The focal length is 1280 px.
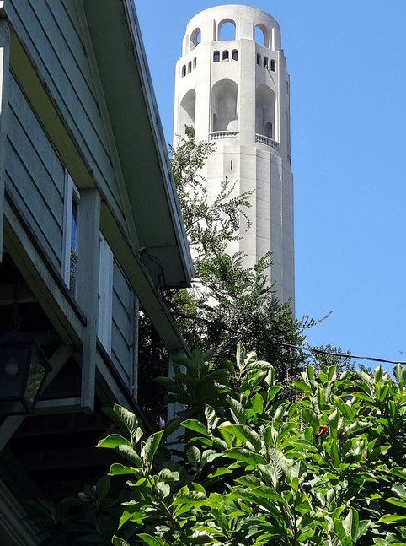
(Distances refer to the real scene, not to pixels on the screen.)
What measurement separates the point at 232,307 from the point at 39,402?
1139 centimetres

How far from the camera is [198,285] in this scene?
22392 millimetres

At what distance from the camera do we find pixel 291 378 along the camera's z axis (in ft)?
62.0

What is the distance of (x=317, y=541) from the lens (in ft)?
23.1

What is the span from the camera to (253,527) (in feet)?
23.9

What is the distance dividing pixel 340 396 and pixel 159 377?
1.29 meters

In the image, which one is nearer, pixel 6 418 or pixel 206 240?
pixel 6 418

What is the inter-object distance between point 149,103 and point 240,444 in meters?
5.71

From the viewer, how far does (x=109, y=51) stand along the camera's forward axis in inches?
511

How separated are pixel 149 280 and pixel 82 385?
6.27ft

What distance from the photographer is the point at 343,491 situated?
26.2 feet

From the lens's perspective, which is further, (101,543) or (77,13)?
(77,13)

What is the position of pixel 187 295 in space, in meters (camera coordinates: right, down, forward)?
(-0.25, 0.37, 20.80)

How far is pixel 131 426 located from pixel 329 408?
1436 mm

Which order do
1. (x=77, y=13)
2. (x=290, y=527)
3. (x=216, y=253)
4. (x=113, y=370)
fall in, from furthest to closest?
(x=216, y=253) → (x=77, y=13) → (x=113, y=370) → (x=290, y=527)

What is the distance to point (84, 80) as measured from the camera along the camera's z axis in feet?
41.1

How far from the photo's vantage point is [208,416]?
8793 millimetres

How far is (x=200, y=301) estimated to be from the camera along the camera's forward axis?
66.1ft

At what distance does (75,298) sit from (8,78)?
2.11 m

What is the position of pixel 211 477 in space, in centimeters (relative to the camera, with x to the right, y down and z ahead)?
(6, 130, 820)

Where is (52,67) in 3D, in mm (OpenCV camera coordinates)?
(-1328, -1808, 11317)

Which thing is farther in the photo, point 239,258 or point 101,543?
point 239,258

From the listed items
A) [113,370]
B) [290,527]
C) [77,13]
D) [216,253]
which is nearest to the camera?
[290,527]
